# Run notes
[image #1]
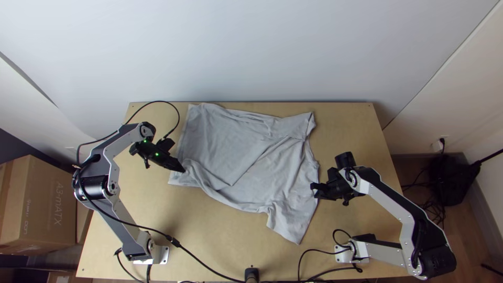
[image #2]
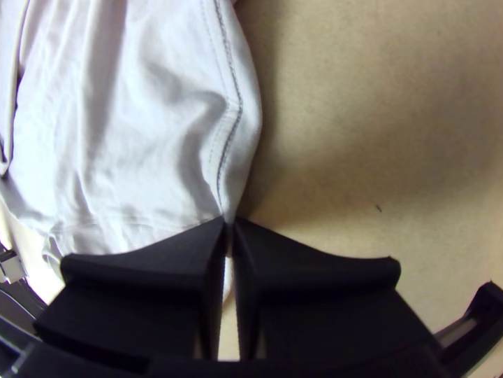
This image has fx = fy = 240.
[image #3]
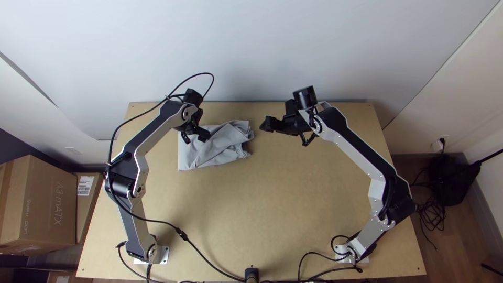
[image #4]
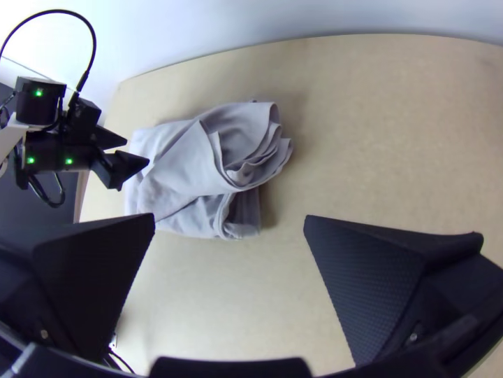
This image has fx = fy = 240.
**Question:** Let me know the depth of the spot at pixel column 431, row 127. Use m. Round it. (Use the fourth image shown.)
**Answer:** 0.21

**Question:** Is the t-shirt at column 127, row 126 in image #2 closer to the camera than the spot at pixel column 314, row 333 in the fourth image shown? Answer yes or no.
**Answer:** Yes.

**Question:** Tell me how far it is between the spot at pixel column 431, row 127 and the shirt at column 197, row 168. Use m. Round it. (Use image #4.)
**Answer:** 0.29

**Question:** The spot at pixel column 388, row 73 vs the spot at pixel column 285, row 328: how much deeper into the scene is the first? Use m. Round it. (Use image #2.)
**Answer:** 0.04

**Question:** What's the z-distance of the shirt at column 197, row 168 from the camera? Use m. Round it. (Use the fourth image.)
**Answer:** 0.30

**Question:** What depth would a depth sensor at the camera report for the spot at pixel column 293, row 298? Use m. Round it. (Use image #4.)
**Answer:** 0.27

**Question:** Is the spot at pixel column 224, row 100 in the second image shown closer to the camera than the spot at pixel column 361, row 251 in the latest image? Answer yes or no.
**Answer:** No.

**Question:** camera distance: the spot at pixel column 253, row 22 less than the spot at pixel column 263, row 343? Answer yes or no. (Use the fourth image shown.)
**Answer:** No.

